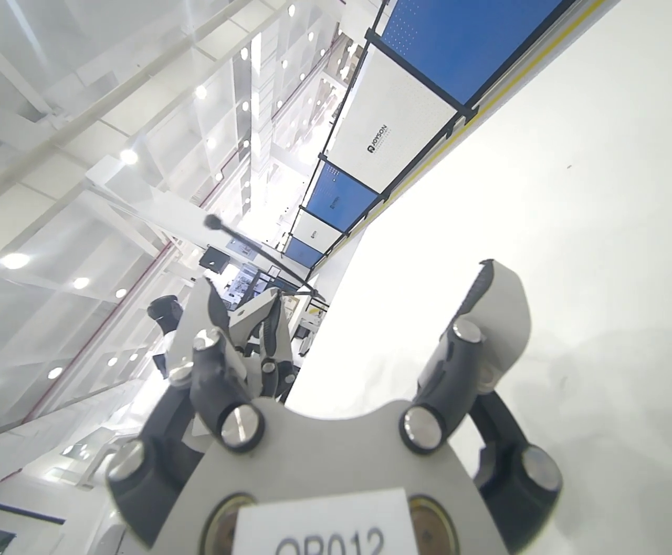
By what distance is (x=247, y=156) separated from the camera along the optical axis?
4940 millimetres

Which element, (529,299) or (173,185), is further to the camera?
(173,185)

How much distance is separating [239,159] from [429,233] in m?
5.527

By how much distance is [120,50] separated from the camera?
8.826 ft

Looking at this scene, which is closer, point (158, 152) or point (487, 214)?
point (487, 214)

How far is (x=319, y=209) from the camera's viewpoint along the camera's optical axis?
310.3cm

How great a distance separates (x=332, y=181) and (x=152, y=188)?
8.540 feet

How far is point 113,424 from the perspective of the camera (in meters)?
4.010

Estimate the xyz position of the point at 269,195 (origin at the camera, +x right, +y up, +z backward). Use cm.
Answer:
(-188.9, 148.1, -527.8)

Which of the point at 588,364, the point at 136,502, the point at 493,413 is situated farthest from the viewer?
the point at 588,364

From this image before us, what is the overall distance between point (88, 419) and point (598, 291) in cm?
662.1

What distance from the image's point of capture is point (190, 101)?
344.2cm

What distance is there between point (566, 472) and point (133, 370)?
6500 millimetres

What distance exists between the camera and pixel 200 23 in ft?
10.882

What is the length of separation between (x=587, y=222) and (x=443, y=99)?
6.128 ft

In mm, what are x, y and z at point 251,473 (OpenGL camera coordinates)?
(-22, -47, -52)

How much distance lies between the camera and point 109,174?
2.638 meters

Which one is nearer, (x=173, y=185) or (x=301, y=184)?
(x=173, y=185)

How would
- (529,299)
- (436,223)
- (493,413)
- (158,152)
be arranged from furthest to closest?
1. (158,152)
2. (436,223)
3. (529,299)
4. (493,413)

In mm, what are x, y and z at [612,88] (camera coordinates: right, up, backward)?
(226, 150, -202)

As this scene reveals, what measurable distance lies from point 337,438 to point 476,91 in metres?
2.005

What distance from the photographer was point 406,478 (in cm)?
5.1

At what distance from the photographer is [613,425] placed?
110 millimetres
